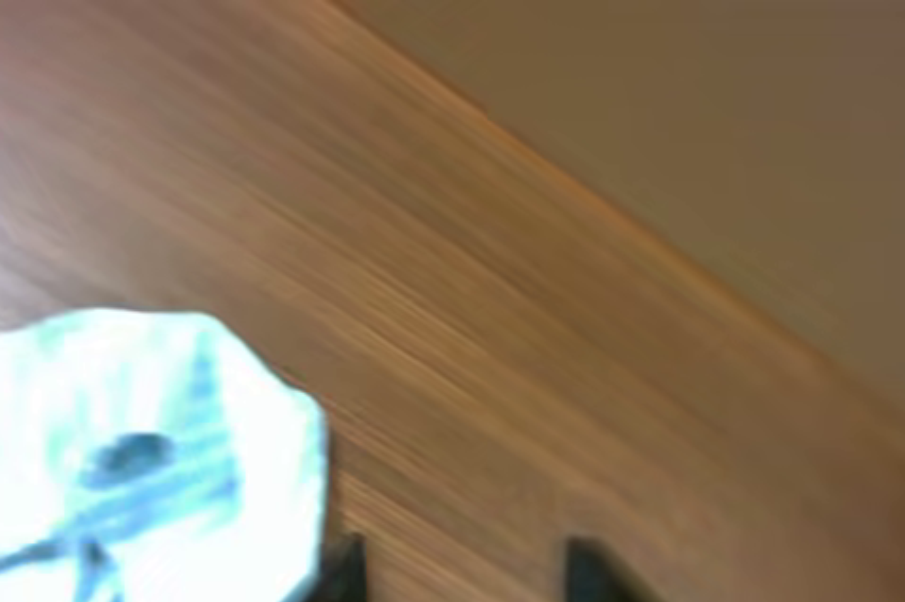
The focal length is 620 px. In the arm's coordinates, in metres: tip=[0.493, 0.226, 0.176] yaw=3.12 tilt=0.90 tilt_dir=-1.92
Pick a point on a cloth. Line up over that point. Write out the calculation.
Cloth: at (106, 529)
Going straight down, the gripper lands at: (311, 583)
Error right in the picture ≈ -0.078 m
Error up in the picture ≈ 0.017 m
Picture right, in the arm's axes = (cos(yaw), sin(yaw)) = (cos(3.12), sin(3.12)) = (-1.000, 0.022)
Picture up, in the arm's axes = (-sin(yaw), cos(yaw)) = (-0.022, -1.000)
Move = error right · picture right + error up · picture up = -0.078 · (-1.000, 0.022) + 0.017 · (-0.022, -1.000) = (0.078, -0.019) m
New position = tip + move = (0.493, 0.226) + (0.078, -0.019) = (0.571, 0.207) m
Length of the move = √(0.078² + (-0.019)²) = 0.080 m
Lined up already (within 0.02 m)? 0.080 ≥ 0.02, so no
